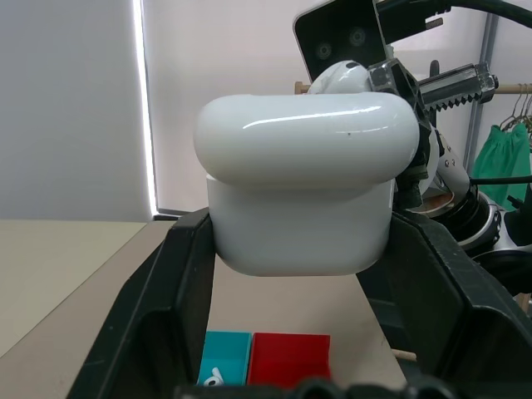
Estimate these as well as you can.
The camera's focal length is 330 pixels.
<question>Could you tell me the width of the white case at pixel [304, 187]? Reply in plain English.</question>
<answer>Roughly 49 mm.</answer>
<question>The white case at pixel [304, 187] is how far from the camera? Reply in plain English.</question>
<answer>81 mm from the camera.</answer>
